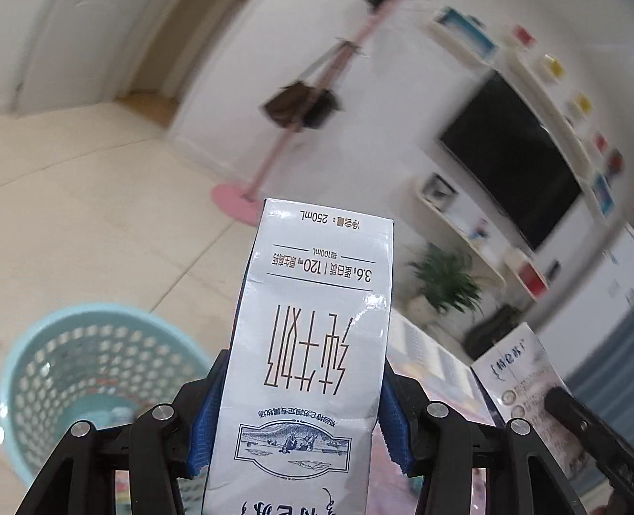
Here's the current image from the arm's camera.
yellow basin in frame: no
the white milk carton near (306, 362) camera distance: 9.2 cm
